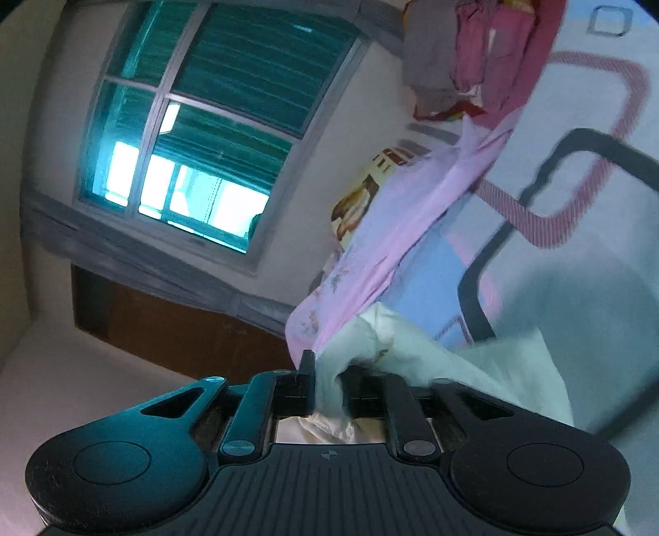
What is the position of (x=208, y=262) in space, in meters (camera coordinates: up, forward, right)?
(0.154, 1.859, -0.783)

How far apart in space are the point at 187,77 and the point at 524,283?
1.872 meters

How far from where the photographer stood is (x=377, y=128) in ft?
4.868

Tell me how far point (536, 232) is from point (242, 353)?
219.8cm

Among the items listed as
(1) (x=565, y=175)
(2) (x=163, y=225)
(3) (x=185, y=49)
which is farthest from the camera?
(2) (x=163, y=225)

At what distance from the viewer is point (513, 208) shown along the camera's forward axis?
316 millimetres

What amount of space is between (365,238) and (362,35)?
50.67 inches

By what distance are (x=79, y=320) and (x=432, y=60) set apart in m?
3.074

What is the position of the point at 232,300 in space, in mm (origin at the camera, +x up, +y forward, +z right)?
(-91, 1878, -624)

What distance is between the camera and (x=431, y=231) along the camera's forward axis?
1.771ft

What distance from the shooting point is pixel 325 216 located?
1.744 m

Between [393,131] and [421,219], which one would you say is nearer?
[421,219]

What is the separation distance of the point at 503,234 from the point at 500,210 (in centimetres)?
3.8

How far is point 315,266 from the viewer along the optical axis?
1895mm

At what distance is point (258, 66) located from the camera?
4.357 feet

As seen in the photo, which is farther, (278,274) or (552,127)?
(278,274)

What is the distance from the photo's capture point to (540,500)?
0.115 feet

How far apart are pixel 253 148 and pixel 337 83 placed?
1.936 feet

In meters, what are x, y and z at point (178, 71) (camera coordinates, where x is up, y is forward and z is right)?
(1.221, 1.289, -0.873)

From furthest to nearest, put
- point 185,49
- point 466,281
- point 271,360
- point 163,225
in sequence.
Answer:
point 271,360
point 163,225
point 185,49
point 466,281

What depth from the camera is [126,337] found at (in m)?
2.120

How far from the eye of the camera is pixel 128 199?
1656mm

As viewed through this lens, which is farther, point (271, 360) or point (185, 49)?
point (271, 360)
